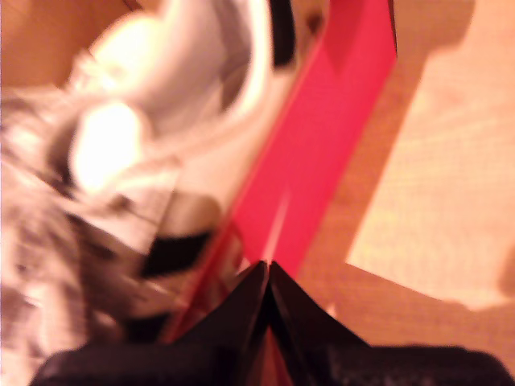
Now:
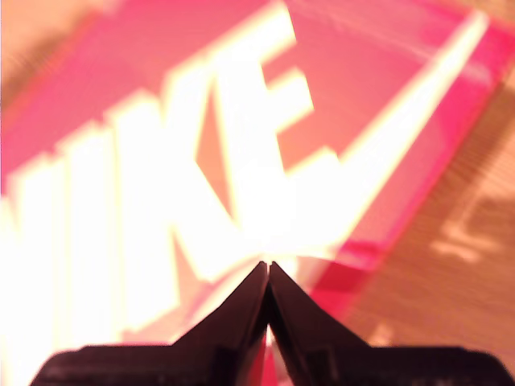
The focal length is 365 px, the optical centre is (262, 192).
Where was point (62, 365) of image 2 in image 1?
on the gripper
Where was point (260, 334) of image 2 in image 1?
on the gripper
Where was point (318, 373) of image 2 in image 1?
on the gripper
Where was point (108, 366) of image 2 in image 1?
on the gripper
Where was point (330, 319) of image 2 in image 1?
on the gripper
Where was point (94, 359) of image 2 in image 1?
on the gripper
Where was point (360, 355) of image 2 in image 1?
on the gripper
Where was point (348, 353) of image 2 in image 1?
on the gripper
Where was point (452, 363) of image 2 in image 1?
on the gripper
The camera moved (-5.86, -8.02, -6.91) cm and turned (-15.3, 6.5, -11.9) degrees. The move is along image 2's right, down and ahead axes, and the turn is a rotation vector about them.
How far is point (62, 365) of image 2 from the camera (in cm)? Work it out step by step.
In image 1: it moves with the camera, so can't triangulate
Depth by eye: about 5.4 cm
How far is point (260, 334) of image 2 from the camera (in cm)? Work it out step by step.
In image 1: it moves with the camera, so can't triangulate
Depth by eye: about 10.2 cm
